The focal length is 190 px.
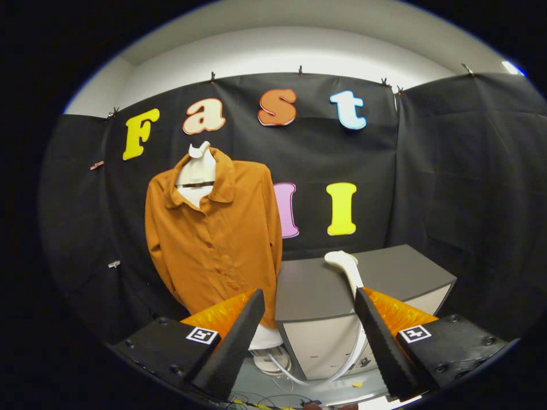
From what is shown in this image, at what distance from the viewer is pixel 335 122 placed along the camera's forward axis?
0.890 m

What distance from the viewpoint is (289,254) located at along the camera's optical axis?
1019 mm

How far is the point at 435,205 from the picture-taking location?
2.377 feet

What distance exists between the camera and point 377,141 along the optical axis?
906 mm

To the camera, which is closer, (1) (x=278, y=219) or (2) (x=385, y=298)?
(2) (x=385, y=298)

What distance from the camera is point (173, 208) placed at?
19.98 inches

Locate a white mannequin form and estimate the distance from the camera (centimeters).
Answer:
(197, 170), 52.3 centimeters

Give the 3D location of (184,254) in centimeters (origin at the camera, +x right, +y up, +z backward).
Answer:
(-28.6, -17.0, -52.1)

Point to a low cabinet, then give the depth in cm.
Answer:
(318,287), 46.9 cm

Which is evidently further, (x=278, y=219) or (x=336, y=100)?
(x=336, y=100)

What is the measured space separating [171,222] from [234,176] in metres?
0.250

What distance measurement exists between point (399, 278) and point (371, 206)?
0.641 meters

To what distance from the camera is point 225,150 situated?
89.6 cm

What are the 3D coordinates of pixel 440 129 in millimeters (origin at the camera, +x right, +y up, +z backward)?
(843, 489, -608)

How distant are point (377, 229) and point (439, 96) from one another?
104.4 cm

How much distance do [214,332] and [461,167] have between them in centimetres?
105.8

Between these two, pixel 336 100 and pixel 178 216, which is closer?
pixel 178 216

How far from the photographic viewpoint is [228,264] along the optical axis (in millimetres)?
526

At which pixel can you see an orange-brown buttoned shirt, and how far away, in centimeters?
(215, 227), 52.0 centimeters

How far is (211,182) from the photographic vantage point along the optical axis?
523 millimetres
